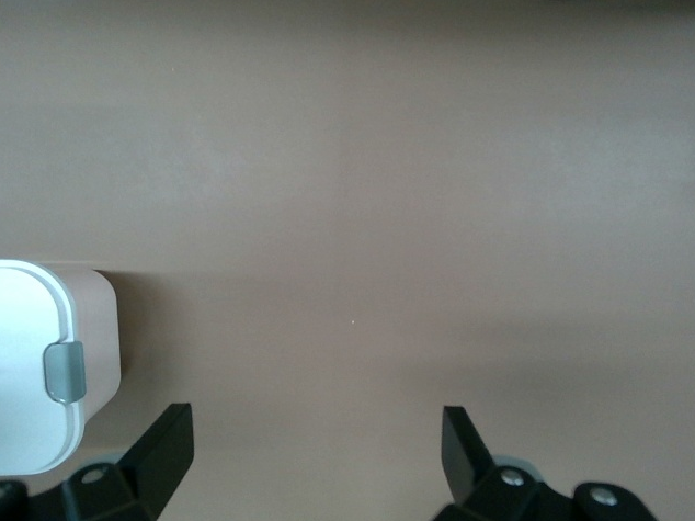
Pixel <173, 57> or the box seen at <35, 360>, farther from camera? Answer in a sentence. Checking pixel <173, 57> against the box seen at <35, 360>, the farther from the camera turns out to be pixel <173, 57>.
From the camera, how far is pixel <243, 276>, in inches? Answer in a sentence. The distance from the camera to pixel <243, 276> is 23.2 inches.
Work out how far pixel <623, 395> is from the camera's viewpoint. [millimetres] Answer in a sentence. Pixel <623, 395> is at a depth of 600 millimetres.
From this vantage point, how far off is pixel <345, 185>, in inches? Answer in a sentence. Pixel <345, 185> has a depth from the camera of 22.8 inches.
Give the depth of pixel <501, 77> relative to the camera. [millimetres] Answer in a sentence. From the lens, pixel <501, 77> is about 564 millimetres away.
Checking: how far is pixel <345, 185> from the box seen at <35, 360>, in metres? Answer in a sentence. The actual distance between pixel <345, 185> and the box seen at <35, 360> is close to 0.410 metres.
